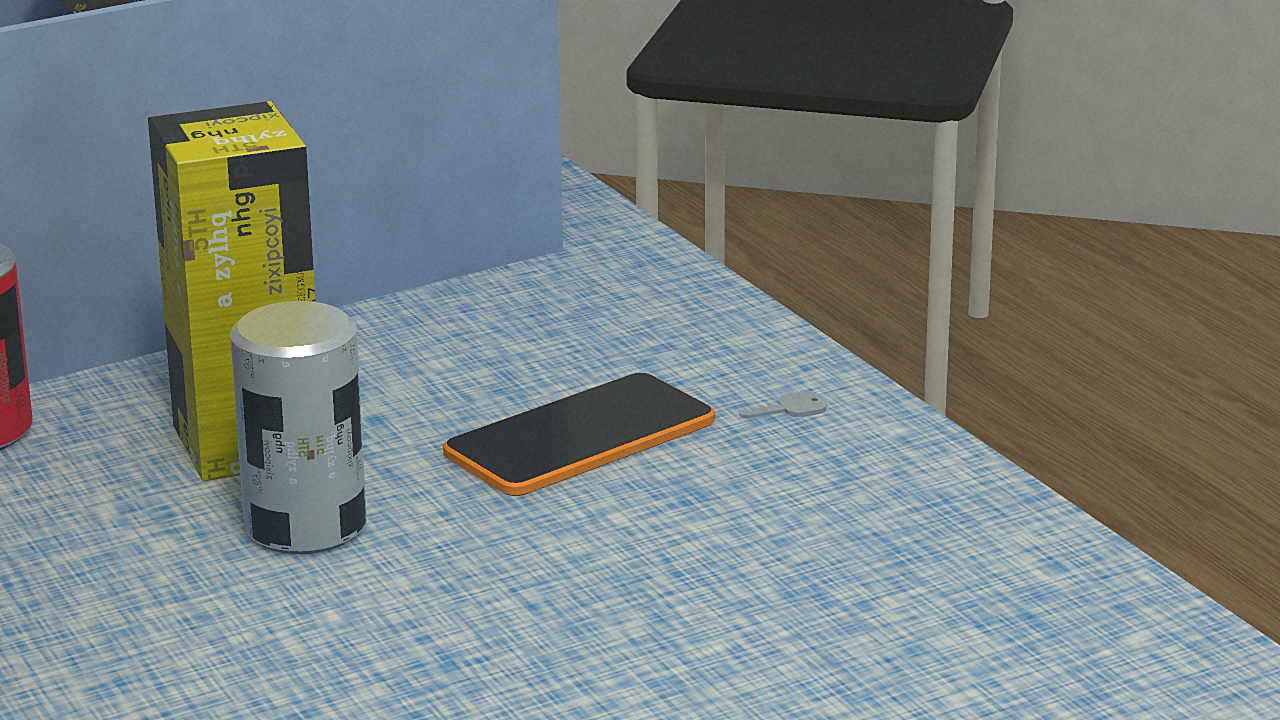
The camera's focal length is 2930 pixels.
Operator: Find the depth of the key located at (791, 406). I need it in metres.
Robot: 1.71
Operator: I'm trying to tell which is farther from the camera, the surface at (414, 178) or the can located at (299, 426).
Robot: surface at (414, 178)
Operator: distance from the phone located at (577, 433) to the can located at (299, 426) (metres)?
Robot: 0.20
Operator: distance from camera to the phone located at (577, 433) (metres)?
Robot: 1.67
